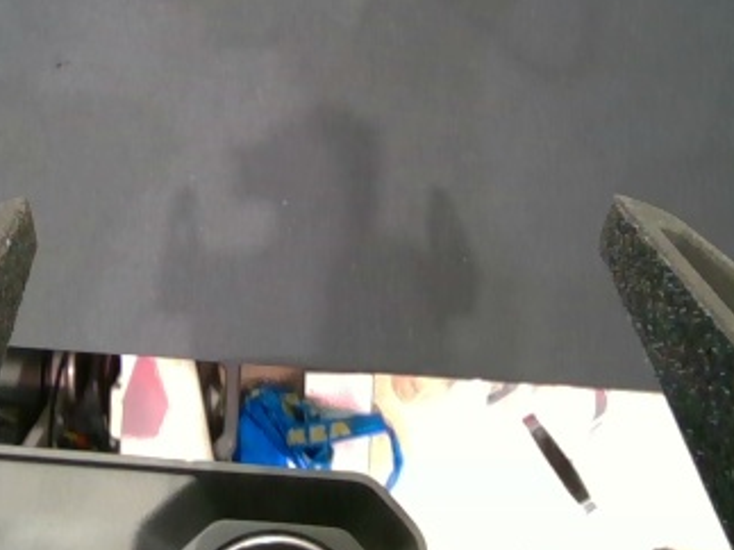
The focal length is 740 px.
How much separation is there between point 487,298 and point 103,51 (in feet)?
0.625

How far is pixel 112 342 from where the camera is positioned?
31.2cm

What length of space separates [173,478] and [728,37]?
1.043 ft

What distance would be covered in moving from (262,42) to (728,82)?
0.187 meters

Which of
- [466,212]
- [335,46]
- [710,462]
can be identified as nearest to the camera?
[710,462]

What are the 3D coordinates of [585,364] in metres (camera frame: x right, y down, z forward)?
(0.092, 0.038, 0.338)

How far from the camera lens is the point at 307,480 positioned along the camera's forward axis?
38.7 cm

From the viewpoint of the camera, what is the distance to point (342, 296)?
319mm

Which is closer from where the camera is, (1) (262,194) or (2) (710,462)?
(2) (710,462)

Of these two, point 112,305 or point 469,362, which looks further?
point 469,362

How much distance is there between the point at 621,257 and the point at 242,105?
0.667 ft

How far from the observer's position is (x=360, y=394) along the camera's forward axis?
102.8 centimetres

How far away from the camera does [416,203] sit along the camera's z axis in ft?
1.028

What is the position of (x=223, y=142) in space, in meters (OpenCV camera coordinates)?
(-0.059, -0.055, 0.298)

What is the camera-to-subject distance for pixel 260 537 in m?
0.354

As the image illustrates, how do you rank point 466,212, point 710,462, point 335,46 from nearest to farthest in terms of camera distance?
point 710,462, point 335,46, point 466,212

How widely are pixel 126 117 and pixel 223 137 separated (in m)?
0.041

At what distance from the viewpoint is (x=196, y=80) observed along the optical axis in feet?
0.955

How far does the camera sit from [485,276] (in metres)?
0.324

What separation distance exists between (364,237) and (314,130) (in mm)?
49

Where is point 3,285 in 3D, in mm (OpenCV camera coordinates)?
(-54, 2, 103)

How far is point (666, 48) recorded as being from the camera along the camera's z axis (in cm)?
31.1
